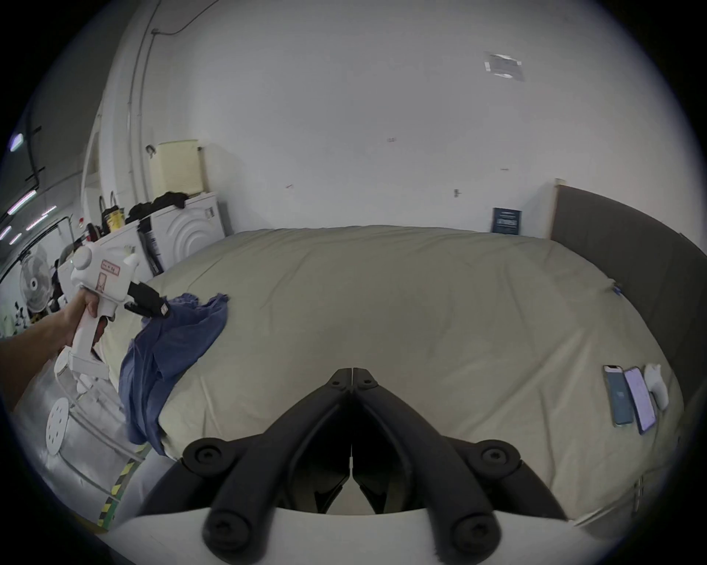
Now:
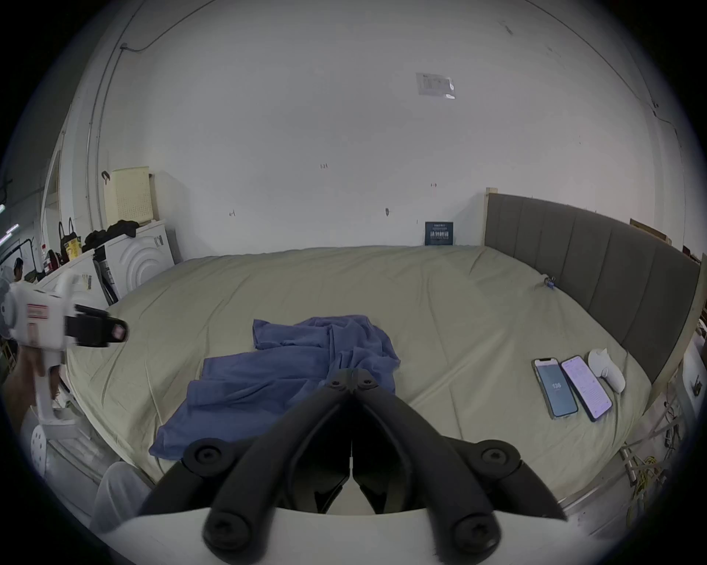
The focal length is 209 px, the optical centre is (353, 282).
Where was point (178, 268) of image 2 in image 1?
[230, 240]
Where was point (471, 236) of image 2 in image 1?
[538, 228]
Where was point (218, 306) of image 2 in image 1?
[280, 280]
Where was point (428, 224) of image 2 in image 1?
[495, 210]
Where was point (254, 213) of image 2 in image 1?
[313, 186]
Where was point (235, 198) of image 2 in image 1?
[292, 170]
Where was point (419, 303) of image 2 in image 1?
[501, 294]
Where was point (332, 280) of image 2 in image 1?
[406, 261]
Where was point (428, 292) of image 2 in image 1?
[508, 283]
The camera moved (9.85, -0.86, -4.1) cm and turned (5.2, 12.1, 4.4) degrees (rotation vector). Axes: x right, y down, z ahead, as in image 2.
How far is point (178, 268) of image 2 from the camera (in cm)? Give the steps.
Same point in image 1: (230, 240)
Lens distortion: too large to triangulate
Depth ≈ 102.8 cm
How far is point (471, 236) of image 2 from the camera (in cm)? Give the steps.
Same point in image 1: (538, 228)
Lens distortion: too large to triangulate
Depth ≈ 114.8 cm
